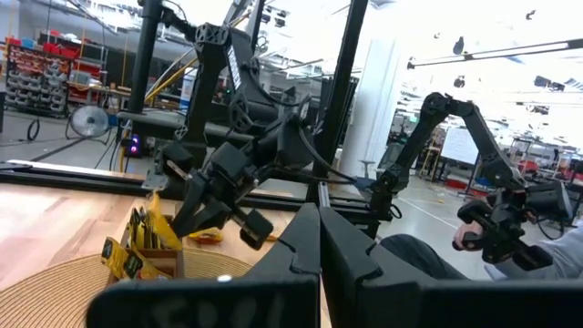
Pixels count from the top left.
The distance separating the surface at (20,96) and the surface at (274,160) is roughly 4.62 metres.
The camera is separated from the surface at (60,54) by 3.60 metres.
The image puts the surface at (274,160) at a depth of 0.41 metres.
Relative to the camera, the surface at (20,96) sits at a depth of 3.54 metres.
The depth of the surface at (195,107) is 0.66 metres.
The depth of the surface at (522,98) is 4.31 metres.
